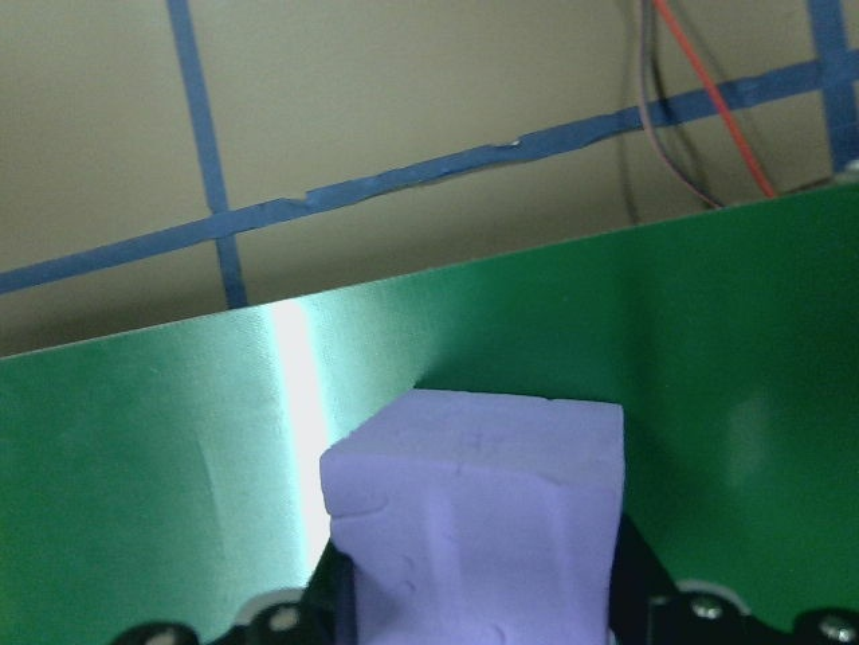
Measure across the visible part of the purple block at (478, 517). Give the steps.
True size ≈ 5.8 cm
Endpoints: (332, 517), (618, 517)
Size in pixels = 618 - 332 = 286 px
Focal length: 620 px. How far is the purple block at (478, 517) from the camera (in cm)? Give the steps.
Distance from the camera = focal length · true size / size in pixels = 620 · 5.8 / 286 = 12.6 cm
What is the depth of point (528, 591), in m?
0.124
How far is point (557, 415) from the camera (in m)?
0.156
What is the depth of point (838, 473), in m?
0.156
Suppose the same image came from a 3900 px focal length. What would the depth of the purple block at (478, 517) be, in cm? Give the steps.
Distance from the camera = focal length · true size / size in pixels = 3900 · 5.8 / 286 = 79.1 cm
